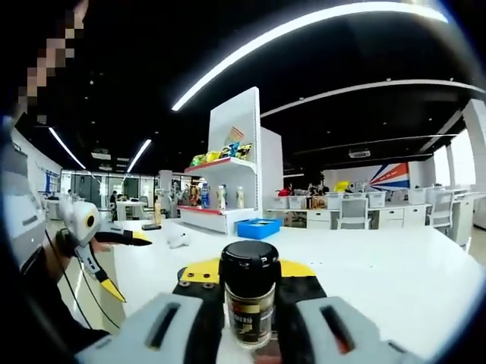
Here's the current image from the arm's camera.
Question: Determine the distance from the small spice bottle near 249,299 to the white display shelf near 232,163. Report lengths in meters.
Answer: 1.11 m

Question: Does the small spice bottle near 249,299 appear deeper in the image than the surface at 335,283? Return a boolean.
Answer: False

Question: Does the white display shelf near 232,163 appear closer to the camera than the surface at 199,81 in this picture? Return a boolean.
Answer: True

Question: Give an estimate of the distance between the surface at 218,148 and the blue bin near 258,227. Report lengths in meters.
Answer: 1.05 m

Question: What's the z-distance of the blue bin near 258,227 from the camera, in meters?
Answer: 0.94 m

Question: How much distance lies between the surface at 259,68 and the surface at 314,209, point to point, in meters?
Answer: 2.39 m

